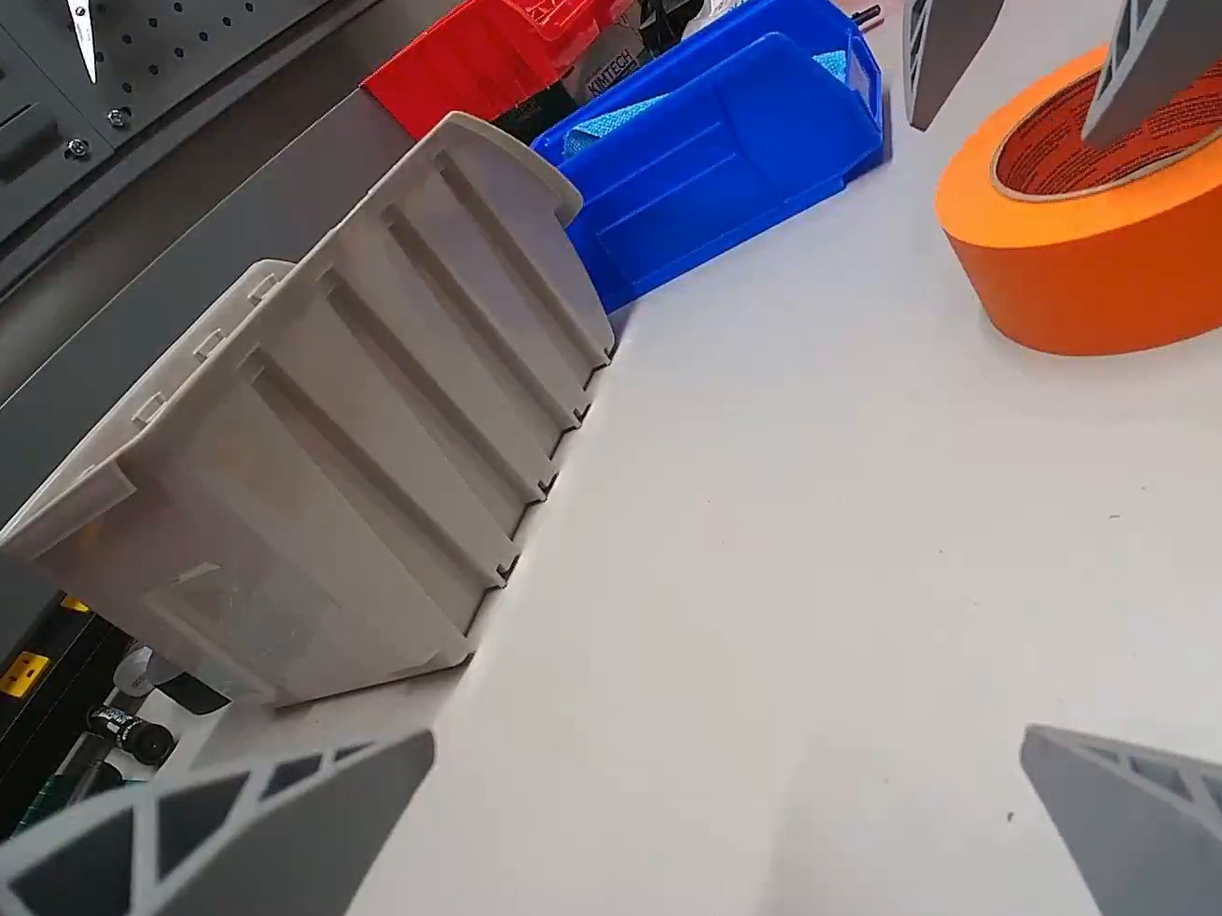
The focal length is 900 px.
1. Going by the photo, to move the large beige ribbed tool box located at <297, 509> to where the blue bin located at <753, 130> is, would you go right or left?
right
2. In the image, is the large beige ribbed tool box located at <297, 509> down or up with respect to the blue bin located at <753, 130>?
down
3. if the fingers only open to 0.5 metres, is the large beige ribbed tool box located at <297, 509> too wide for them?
no
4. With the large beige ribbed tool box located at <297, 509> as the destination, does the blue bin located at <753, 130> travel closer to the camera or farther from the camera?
closer
